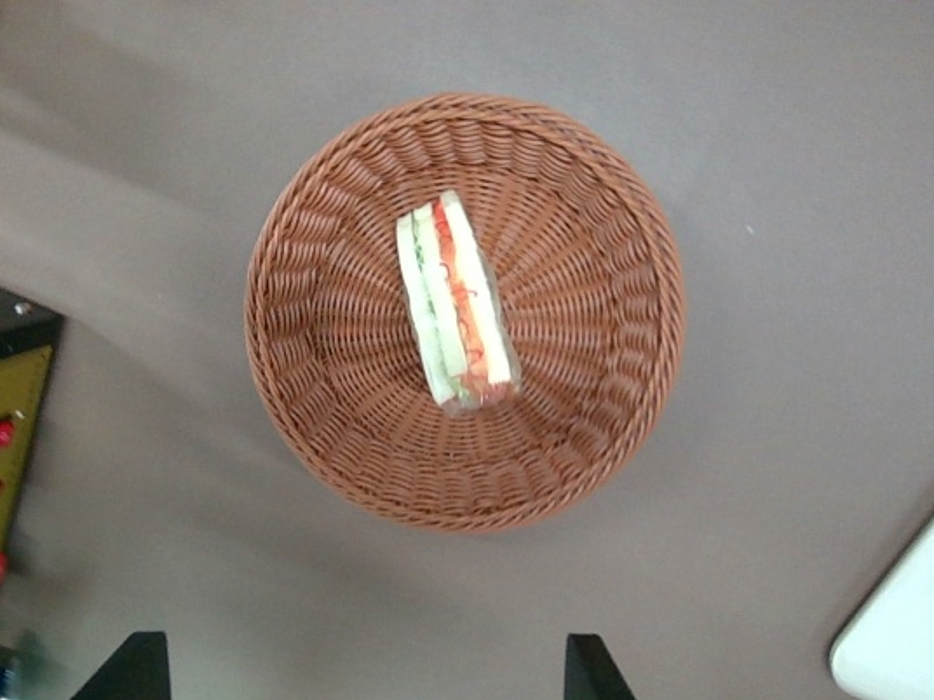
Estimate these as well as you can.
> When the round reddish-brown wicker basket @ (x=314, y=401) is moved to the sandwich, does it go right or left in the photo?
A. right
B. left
A.
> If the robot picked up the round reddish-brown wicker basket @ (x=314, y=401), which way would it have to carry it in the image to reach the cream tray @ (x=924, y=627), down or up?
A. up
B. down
B.
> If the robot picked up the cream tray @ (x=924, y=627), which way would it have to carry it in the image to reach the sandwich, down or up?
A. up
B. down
A.
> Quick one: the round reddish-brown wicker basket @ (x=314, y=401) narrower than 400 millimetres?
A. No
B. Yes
B.
